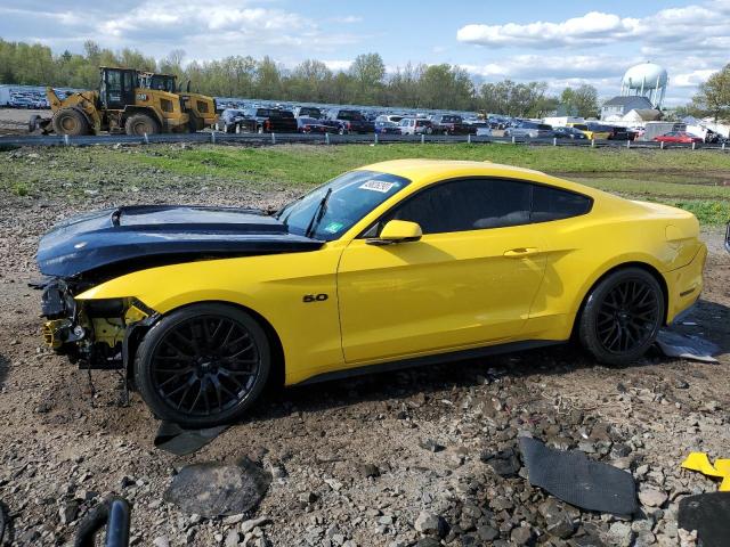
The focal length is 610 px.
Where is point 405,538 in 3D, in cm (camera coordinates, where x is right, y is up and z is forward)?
(19, -124, 287)

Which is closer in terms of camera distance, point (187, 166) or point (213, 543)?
point (213, 543)

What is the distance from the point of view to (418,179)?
4.22 m

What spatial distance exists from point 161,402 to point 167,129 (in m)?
24.3

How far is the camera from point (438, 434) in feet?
12.3

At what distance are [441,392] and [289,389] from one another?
3.51 ft

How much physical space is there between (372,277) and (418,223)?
505 mm

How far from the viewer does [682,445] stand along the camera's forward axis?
373cm

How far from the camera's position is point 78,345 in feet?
12.0

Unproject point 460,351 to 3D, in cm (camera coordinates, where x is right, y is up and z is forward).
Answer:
(68, -56, 435)

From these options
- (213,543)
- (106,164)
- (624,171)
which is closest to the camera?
(213,543)

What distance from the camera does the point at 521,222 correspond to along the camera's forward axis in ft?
14.6

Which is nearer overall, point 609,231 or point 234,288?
point 234,288

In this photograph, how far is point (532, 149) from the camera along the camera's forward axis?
3450cm

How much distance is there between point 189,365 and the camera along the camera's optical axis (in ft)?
12.0

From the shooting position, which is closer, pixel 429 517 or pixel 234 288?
pixel 429 517

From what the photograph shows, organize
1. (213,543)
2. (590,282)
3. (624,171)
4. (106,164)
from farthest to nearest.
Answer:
(624,171)
(106,164)
(590,282)
(213,543)

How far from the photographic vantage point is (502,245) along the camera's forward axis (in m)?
4.26

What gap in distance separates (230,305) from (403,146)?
28586mm

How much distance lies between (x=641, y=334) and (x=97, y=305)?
3.96 meters

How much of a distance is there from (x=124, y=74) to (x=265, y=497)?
25.1 meters

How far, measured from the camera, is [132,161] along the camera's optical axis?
18.4 meters

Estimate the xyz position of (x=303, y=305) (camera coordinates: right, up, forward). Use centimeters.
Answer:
(-37, -20, 375)
